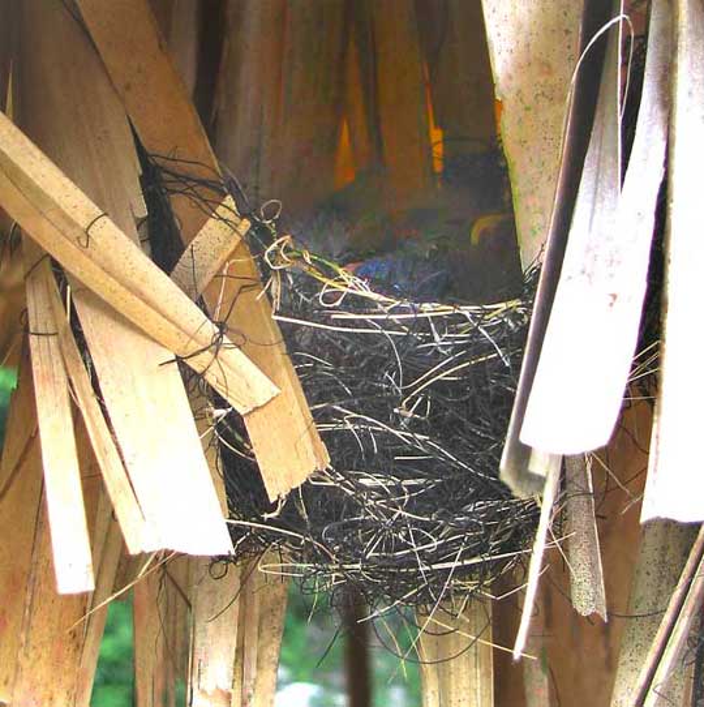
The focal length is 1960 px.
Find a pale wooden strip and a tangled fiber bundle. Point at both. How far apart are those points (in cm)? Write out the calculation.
Pale wooden strip: at (56, 433), depth ≈ 56.3 cm
Tangled fiber bundle: at (376, 424), depth ≈ 58.2 cm
Offset across the image ≈ 9.2 cm
Depth offset = 58.2 - 56.3 = 1.9 cm
Distance = √(offset across the image² + depth offset²) = √(9.2² + 1.9²) = 9.4 cm
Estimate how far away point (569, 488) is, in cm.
57.9
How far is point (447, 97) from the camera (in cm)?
70.3
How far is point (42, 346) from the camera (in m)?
0.585
